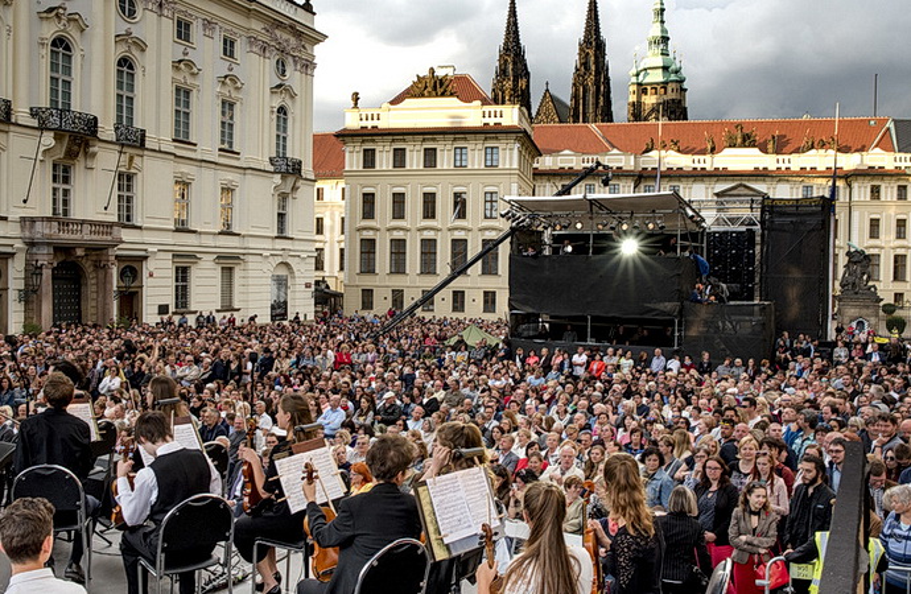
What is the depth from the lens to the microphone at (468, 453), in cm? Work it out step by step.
Opposite edges: (453, 451), (486, 453)
True span parallel to the image plane ≈ 21.0 cm
Apparent span = sqrt((486 - 453)^2 + (453 - 451)^2) = 33 px
Focal length ≈ 770 px
Distance from the camera = focal length * true span / apparent span = 770 * 21.0 / 33 = 490.0 cm
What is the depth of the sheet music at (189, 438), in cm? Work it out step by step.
Opposite edges: (173, 437), (199, 437)
True span parallel to the image plane ≈ 22.2 cm
Apparent span = 199 - 173 = 26 px
Distance from the camera = focal length * true span / apparent span = 770 * 22.2 / 26 = 657.5 cm
